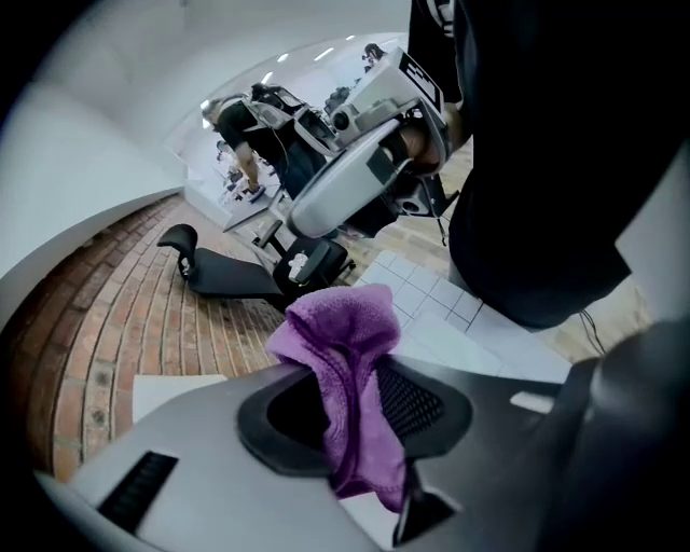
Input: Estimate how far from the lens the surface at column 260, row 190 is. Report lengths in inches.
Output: approx. 54.6 inches
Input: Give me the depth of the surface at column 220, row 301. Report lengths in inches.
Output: approx. 27.3 inches
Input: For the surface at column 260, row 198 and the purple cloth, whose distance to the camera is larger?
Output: the surface at column 260, row 198
